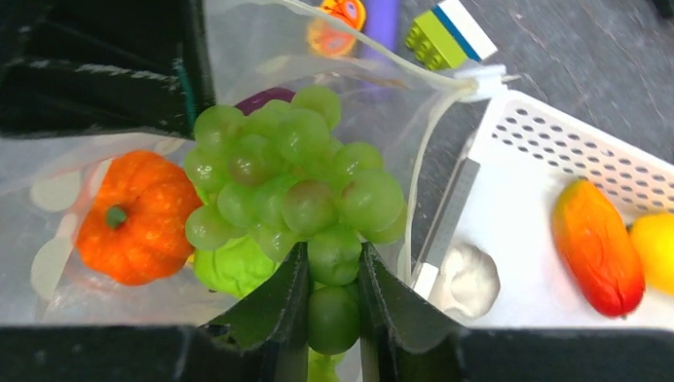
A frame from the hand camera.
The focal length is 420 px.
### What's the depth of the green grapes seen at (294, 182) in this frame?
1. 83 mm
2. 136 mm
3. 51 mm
2.

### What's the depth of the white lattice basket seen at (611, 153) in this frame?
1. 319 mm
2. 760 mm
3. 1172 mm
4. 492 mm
1.

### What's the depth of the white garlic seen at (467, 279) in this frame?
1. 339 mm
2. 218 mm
1.

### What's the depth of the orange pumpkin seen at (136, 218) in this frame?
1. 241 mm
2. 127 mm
1.

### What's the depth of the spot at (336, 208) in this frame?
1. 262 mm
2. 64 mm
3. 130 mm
3.

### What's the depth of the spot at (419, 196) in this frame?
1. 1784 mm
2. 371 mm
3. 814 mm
2.

